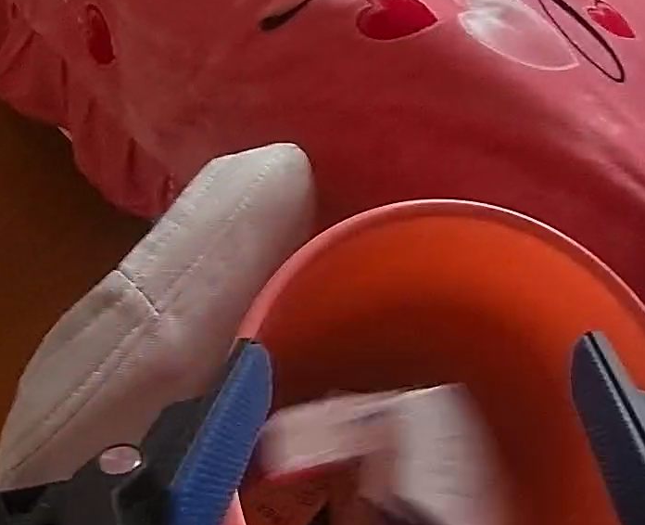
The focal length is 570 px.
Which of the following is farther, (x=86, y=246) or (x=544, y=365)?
(x=86, y=246)

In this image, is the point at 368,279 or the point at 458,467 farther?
the point at 368,279

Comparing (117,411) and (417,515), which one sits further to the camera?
(117,411)

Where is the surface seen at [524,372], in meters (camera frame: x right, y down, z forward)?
(0.113, 0.065, 0.307)

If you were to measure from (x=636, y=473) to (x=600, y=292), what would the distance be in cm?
19.3

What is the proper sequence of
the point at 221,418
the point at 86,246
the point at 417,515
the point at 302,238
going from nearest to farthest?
the point at 221,418, the point at 417,515, the point at 302,238, the point at 86,246

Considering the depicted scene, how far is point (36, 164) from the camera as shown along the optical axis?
81.6 centimetres

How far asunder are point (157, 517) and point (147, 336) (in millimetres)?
166

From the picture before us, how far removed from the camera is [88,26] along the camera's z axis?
47.1 centimetres

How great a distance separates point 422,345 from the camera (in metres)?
0.33

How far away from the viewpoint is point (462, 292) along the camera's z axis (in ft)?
0.93

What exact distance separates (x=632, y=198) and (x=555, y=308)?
0.330 feet

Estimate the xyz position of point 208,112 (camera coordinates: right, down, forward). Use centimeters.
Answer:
(-8.9, -11.1, 41.7)

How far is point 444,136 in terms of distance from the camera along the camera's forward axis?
338mm

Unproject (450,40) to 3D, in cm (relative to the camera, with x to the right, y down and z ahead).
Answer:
(8.1, -14.4, 34.1)

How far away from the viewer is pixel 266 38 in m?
0.37

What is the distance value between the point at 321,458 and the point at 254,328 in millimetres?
60

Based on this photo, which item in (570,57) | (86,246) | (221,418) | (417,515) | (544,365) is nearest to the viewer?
(221,418)

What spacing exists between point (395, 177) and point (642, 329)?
18.0cm

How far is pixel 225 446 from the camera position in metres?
0.10

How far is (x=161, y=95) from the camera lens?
44.6cm

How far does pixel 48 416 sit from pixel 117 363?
38 mm

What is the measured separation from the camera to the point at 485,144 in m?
0.33
